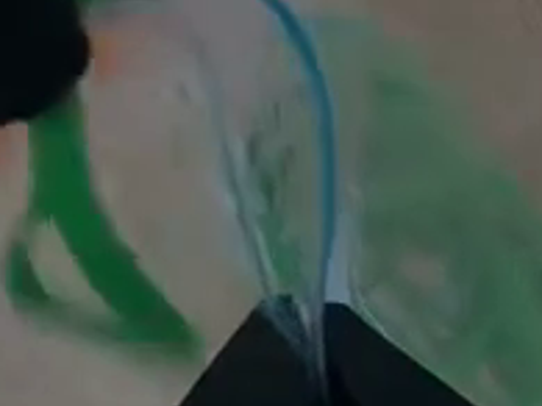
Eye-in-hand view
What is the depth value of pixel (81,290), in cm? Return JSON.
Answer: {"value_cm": 31.2}
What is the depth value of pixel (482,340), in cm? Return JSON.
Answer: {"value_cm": 26.9}
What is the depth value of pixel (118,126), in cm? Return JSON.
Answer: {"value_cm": 30.3}
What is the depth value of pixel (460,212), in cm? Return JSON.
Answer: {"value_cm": 27.0}
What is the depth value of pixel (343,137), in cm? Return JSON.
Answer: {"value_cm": 28.0}
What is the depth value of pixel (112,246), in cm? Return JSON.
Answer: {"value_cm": 30.7}
